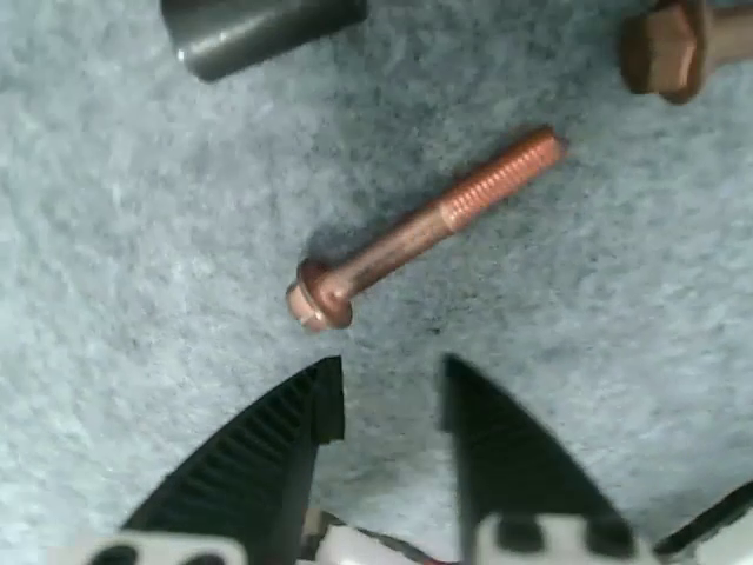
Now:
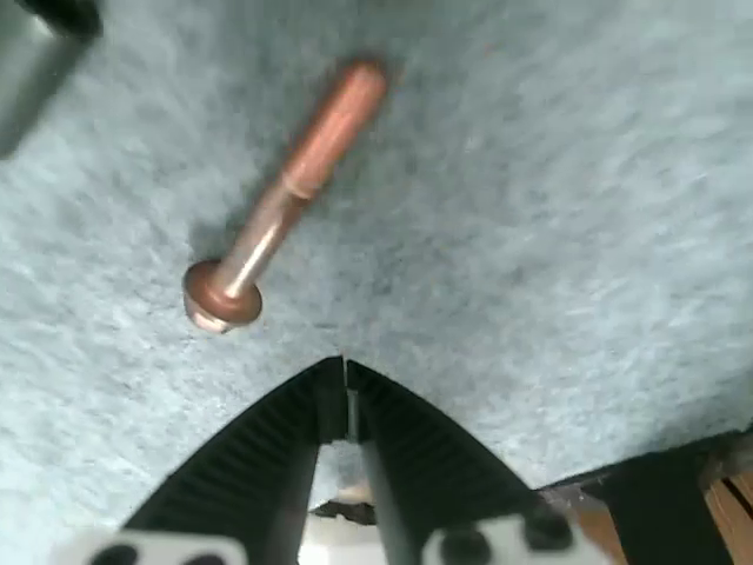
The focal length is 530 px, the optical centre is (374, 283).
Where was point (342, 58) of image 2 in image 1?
[528, 124]
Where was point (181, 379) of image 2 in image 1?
[196, 354]
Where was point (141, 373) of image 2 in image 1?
[158, 334]
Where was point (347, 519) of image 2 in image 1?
hidden
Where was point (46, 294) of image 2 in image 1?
[120, 222]
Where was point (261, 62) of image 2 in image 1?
[460, 100]
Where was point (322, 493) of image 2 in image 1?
hidden
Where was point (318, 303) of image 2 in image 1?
[372, 321]
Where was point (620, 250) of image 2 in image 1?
[638, 360]
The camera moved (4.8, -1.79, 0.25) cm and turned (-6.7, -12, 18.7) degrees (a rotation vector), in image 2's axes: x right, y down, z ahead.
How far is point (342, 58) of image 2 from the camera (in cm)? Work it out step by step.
In image 1: (528, 124)
Lens distortion: small
With the camera's turn undone = (528, 124) rotated by (6.7, 12, -18.7) degrees = (587, -28)
Shift in x = 587 - 342 = 245 px
Pixels from centre = 587 - 374 = 213 px
Depth = (focal length × move right - pixels from centre × move ahead) / shift = (530 × 4.8 - 213 × 0.25) / 245 = (2544 - 53.25) / 245 = 2490.75 / 245 = 10.2 cm
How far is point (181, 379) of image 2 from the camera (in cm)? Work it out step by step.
In image 1: (196, 354)
Lens distortion: small
With the camera's turn undone = (196, 354) rotated by (6.7, 12, -18.7) degrees = (333, 324)
Shift in x = 333 - 181 = 152 px
Pixels from centre = 333 - 374 = -41 px
Depth = (focal length × move right - pixels from centre × move ahead) / shift = (530 × 4.8 - (-41) × 0.25) / 152 = (2544 - (-10.25)) / 152 = 2554.25 / 152 = 16.8 cm
